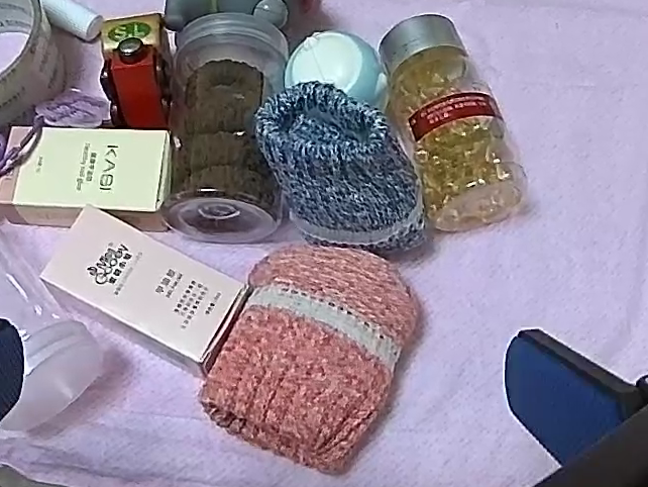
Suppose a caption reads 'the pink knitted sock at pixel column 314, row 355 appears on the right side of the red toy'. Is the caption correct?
yes
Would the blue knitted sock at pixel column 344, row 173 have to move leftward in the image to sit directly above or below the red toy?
yes
